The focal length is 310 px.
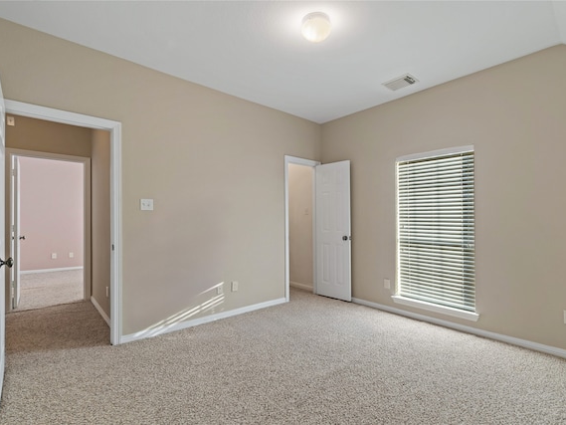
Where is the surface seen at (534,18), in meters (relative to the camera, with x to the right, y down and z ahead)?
(1.93, -1.48, 2.32)

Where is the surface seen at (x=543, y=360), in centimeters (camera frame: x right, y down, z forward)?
(222, 126, 258)

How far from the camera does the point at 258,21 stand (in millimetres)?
2444

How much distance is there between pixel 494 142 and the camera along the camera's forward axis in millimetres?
3073

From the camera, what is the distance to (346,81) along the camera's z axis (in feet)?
11.4

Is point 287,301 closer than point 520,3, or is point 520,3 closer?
point 520,3

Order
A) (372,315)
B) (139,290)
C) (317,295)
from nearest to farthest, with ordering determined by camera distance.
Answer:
(139,290) < (372,315) < (317,295)

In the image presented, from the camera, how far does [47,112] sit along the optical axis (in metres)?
2.70

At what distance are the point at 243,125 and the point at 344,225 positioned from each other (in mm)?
1987

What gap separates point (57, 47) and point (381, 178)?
3.68 metres

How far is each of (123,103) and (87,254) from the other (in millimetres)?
2817

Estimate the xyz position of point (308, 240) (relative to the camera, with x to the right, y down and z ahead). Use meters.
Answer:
(0.45, 0.49, 5.38)

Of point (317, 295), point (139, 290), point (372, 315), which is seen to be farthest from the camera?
point (317, 295)

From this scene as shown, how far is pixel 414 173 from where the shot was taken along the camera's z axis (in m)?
3.81

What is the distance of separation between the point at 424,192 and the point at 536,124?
124cm

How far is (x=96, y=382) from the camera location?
2.33 m

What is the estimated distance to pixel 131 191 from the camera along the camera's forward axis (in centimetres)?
315

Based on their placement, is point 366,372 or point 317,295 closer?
point 366,372

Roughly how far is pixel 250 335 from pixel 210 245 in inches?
45.2

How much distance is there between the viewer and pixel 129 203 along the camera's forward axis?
10.3ft

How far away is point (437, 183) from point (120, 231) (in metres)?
3.46

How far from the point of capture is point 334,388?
7.19 ft

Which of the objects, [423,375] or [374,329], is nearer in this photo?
[423,375]
